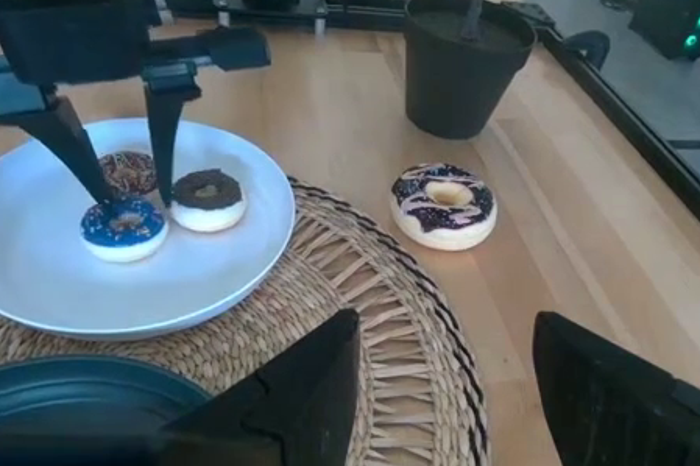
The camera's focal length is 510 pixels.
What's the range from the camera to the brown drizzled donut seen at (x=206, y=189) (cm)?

Roughly 34.2 cm

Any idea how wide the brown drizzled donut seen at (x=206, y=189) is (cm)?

Roughly 4.3 cm

